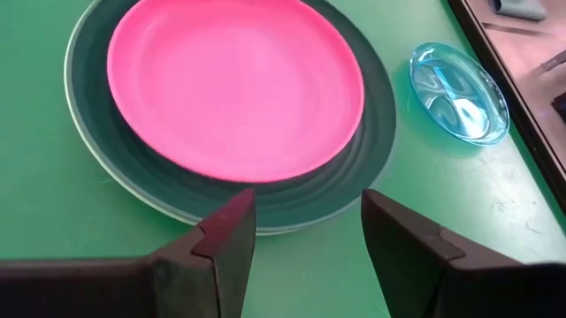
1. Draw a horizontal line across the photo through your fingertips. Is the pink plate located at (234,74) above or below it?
above
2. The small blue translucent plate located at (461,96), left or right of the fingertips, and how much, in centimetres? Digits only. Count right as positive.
22.2
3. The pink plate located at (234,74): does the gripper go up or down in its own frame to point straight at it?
up
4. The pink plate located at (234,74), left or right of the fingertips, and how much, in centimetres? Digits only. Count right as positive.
-5.3
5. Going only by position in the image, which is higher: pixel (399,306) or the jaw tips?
the jaw tips
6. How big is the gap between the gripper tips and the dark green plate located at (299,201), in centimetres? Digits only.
9.1
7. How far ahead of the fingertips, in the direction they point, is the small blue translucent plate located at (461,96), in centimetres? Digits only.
28.1
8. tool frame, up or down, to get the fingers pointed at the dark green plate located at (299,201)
down
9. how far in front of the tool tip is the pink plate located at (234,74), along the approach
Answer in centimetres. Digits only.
16.9
